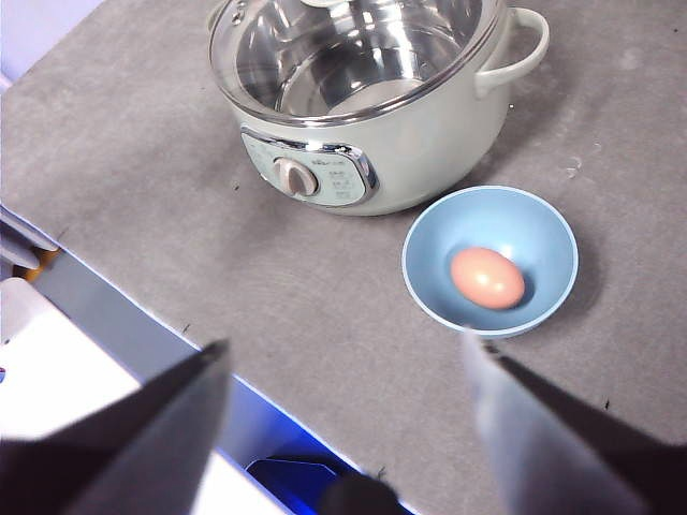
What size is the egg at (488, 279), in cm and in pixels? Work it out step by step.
Physical size ≈ 5.7 cm
Edge pixels: (452, 261), (522, 296)
Size in the image = sqrt((522 - 452)^2 + (296 - 261)^2) = 78 px
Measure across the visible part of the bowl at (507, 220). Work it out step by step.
Physical size ≈ 11.8 cm
Edge pixels: (407, 237), (572, 283)
Size in the image = sqrt((572 - 407)^2 + (283 - 237)^2) = 171 px
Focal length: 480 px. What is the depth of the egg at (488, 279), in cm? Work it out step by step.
Distance = focal length * physical size / size in the image = 480 * 5.7 / 78 = 35.1 cm
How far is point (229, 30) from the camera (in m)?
0.419
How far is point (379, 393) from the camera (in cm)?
37.2
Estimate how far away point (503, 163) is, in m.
0.444
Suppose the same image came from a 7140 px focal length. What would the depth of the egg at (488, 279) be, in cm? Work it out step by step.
Distance = focal length * physical size / size in the image = 7140 * 5.7 / 78 = 521.8 cm
